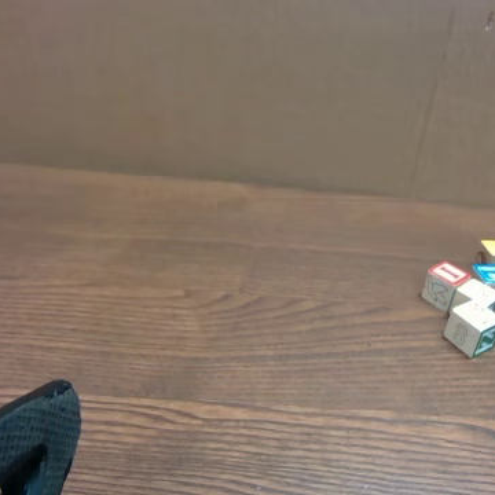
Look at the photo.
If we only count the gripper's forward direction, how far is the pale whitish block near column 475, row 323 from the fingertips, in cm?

21.7 centimetres

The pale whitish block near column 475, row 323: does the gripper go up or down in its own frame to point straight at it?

down

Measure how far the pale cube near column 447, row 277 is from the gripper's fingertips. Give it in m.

0.334 metres

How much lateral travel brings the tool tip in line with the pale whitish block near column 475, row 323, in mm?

right 131 millimetres

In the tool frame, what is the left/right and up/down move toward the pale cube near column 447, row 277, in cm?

right 12.7 centimetres / down 12.8 centimetres

